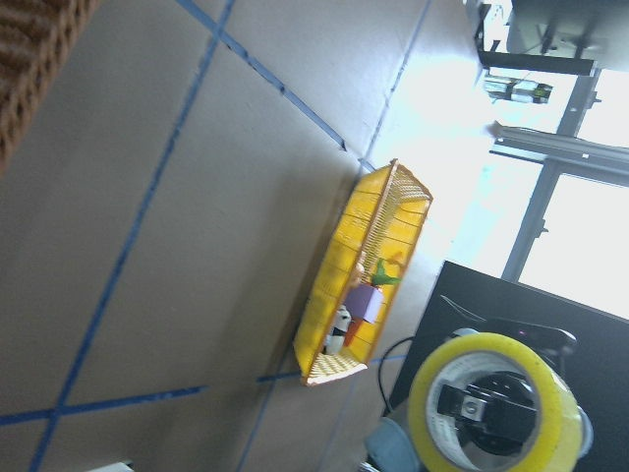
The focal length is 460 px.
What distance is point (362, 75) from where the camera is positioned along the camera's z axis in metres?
0.632

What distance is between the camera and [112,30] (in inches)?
13.62

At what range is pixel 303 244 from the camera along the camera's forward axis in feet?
2.100

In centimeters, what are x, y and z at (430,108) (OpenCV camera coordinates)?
(21.3, -23.9, 84.2)

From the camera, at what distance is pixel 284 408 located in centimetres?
73.8

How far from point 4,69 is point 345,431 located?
90.0cm

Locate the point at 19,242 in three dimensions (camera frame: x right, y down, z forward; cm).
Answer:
(-21.8, 0.3, 33.6)

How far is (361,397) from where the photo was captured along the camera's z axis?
38.54 inches

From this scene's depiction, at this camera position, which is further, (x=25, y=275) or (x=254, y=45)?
(x=254, y=45)

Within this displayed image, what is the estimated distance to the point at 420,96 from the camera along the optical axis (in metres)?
0.795

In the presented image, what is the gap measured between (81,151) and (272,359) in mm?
416

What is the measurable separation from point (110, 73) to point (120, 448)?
0.376 meters

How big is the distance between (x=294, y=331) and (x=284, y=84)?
1.187 ft

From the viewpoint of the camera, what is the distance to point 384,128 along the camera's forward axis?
2.385 ft

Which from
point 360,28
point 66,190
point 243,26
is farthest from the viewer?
point 360,28

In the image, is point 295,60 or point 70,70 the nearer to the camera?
point 70,70

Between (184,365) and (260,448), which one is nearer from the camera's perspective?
(184,365)

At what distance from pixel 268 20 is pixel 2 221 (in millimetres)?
311

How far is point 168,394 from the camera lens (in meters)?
0.514

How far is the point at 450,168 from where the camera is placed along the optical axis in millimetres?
1014

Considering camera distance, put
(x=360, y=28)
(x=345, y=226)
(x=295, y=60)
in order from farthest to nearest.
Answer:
(x=345, y=226)
(x=360, y=28)
(x=295, y=60)

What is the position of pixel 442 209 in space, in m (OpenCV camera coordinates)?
(0.293, -0.066, 1.049)

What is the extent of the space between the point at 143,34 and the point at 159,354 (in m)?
0.311
